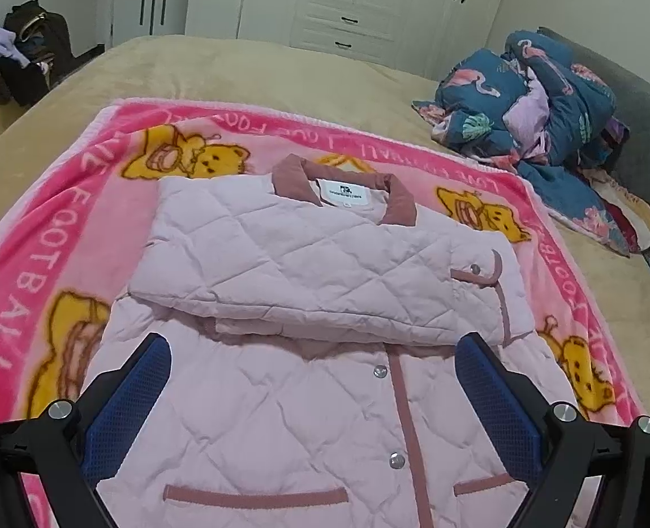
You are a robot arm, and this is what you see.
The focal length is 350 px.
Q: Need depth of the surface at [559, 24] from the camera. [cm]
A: roughly 153.5cm
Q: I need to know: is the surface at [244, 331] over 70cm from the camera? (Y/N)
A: N
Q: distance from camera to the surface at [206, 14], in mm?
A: roughly 1929mm
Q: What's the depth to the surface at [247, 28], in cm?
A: roughly 207.0cm
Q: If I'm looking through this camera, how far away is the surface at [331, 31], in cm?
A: roughly 218.8cm
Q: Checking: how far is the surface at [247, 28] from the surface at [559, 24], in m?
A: roughly 2.250m
